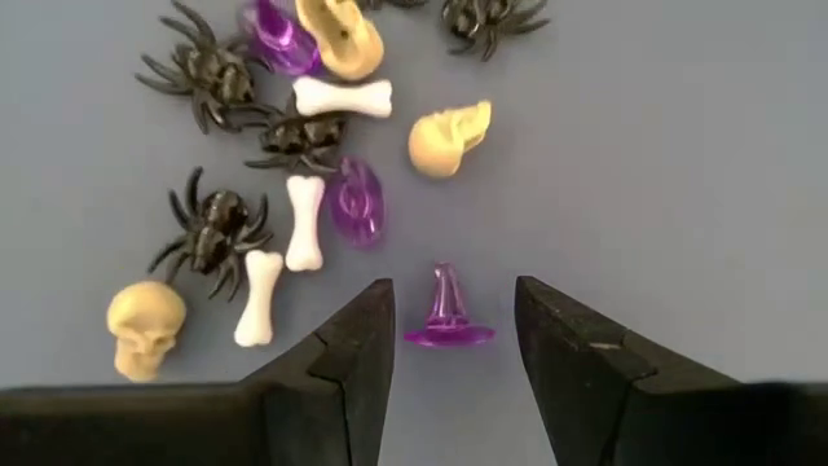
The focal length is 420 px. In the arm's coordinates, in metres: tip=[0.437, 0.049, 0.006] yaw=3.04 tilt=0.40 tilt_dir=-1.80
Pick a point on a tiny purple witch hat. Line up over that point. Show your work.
Tiny purple witch hat: at (446, 332)
Going straight down, the gripper lands at: (451, 304)
Gap right in the image ≈ -0.002 m
Gap up in the image ≈ -0.006 m
Image right, in the arm's axes = (cos(yaw), sin(yaw)) = (cos(3.04), sin(3.04)) = (-0.995, 0.101)
Image up, in the arm's axes = (-sin(yaw), cos(yaw)) = (-0.101, -0.995)
Move = gap right * image right + gap up * image up = -0.002 * (-0.995, 0.101) + (-0.006) * (-0.101, -0.995) = (0.003, 0.006) m
Target = tip + move = (0.437, 0.049) + (0.003, 0.006) = (0.440, 0.055) m
Length of the move = sqrt(0.003^2 + 0.006^2) = 0.007 m
Lined up already (within 0.02 m)? 0.007 < 0.02, so yes
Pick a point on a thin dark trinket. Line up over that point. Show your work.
Thin dark trinket: at (220, 237)
Going straight down, the gripper lands at: (451, 304)
Gap right in the image ≈ -0.060 m
Gap up in the image ≈ 0.018 m
Image right, in the arm's axes = (cos(yaw), sin(yaw)) = (cos(3.04), sin(3.04)) = (-0.995, 0.101)
Image up, in the arm's axes = (-sin(yaw), cos(yaw)) = (-0.101, -0.995)
Move = gap right * image right + gap up * image up = -0.060 * (-0.995, 0.101) + 0.018 * (-0.101, -0.995) = (0.058, -0.024) m
Target = tip + move = (0.437, 0.049) + (0.058, -0.024) = (0.495, 0.025) m
Length of the move = sqrt(0.058^2 + (-0.024)^2) = 0.063 m
Lined up already (within 0.02 m)? 0.063 >= 0.02, so no
